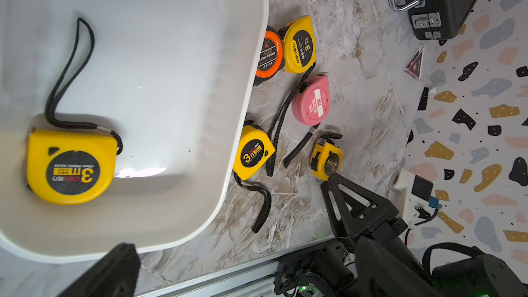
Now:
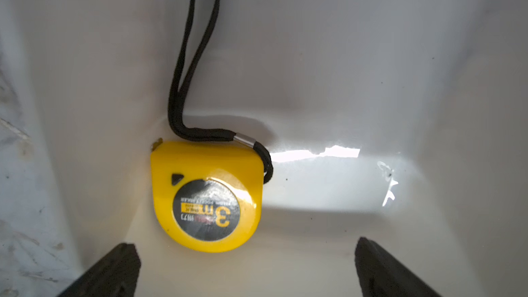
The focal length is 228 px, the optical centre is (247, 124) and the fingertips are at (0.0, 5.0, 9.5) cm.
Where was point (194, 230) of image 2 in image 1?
[63, 188]
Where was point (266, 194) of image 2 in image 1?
[117, 163]
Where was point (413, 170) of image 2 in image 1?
[198, 147]
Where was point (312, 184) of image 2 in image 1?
[147, 159]
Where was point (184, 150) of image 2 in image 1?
[59, 133]
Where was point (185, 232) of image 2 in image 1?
[54, 190]
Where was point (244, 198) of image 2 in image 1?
[104, 162]
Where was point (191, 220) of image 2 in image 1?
[61, 180]
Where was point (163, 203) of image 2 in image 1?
[38, 169]
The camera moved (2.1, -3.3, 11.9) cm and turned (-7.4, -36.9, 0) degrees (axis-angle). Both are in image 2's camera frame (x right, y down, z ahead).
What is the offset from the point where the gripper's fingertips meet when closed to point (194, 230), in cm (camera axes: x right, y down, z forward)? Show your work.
Match in image 1: (63, 188)
Lens distortion: small
Corrected for the turn = (63, 188) rotated by (7.4, 36.9, 0) degrees = (241, 146)
Parallax in y = 146 - 230 = -84 px
Pixels from centre = 146 - 124 = 22 px
Depth = (focal length × move down - pixels from centre × move ahead) / parallax = (228 × (-3.3) - 22 × 11.9) / (-84) = (-752.4 - 261.8) / (-84) = -1014.2 / (-84) = 12.1 cm
Right of the camera ≈ -2.8 cm
Down from the camera ≈ 5.2 cm
From the fingertips = (right, down, depth) - fingertips = (-2.8, 5.2, 12.1) - (0.0, 5.0, 9.5) = (-2.8, 0.2, 2.6) cm
Between the fingers? no
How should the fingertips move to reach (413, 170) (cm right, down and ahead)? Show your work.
Match in image 1: (198, 147)
Lens distortion: small
Corrected for the turn = (198, 147) rotated by (7.4, 36.9, 0) degrees = (352, 117)
Parallax in x = 352 - 413 = -61 px
Pixels from centre = 352 - 247 = 105 px
Depth = (focal length × move right - pixels from centre × move ahead) / parallax = (228 × 2.1 - 105 × 11.9) / (-61) = (478.8 - 1249.5) / (-61) = -770.7 / (-61) = 12.6 cm
Right of the camera = (x - centre x) × depth / focal length = (413 - 247) × 12.6 / 228 = 9.2 cm
Down from the camera = (y - centre y) × depth / focal length = (170 - 124) × 12.6 / 228 = 2.5 cm
From the fingertips = (right, down, depth) - fingertips = (9.2, 2.5, 12.6) - (0.0, 5.0, 9.5) = (9.2, -2.5, 3.1) cm
Between the fingers? no
